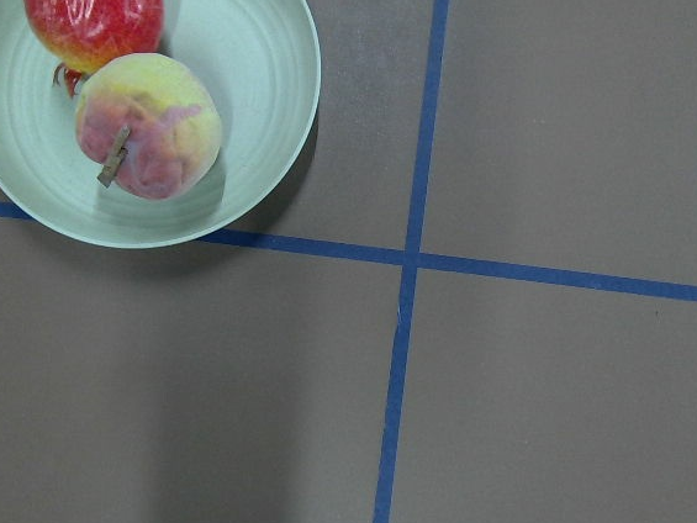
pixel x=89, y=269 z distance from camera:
38 cm.
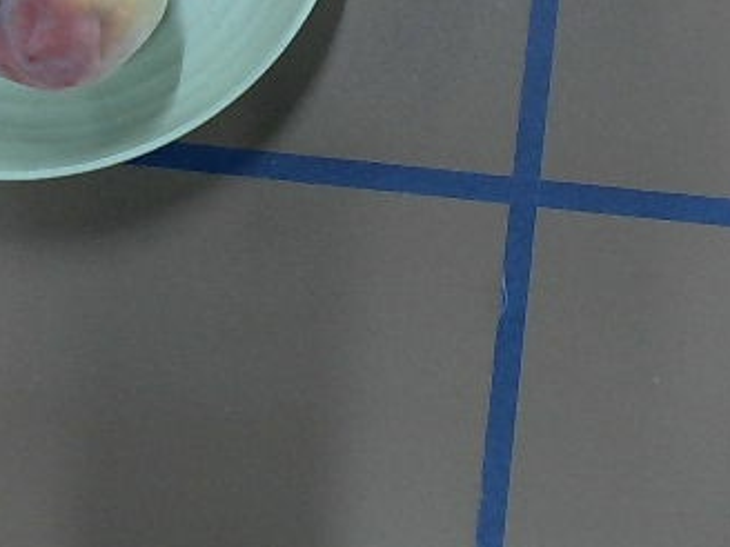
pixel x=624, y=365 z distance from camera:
38 cm.
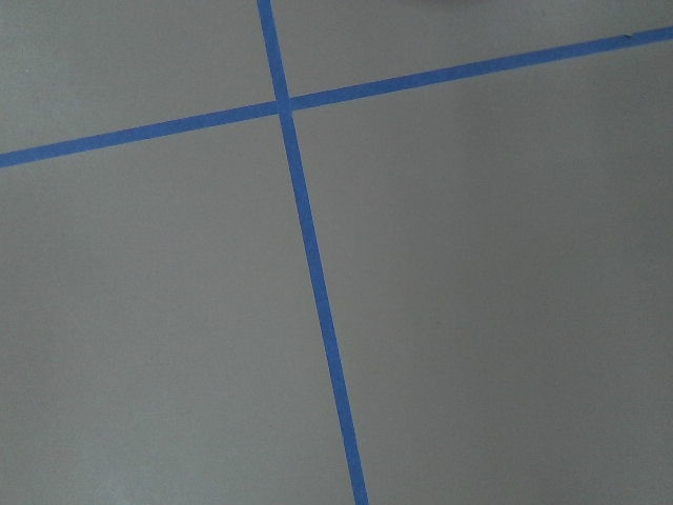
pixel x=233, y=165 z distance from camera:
37 cm.
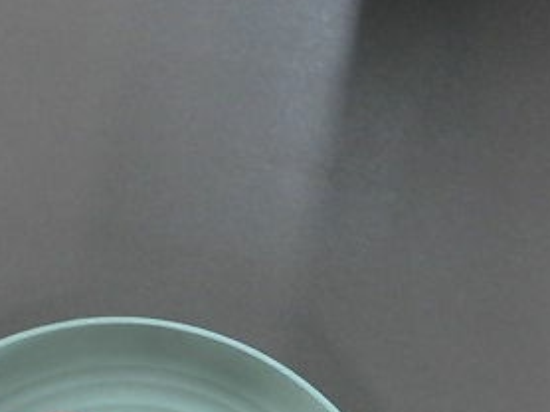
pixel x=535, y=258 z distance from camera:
37 cm.
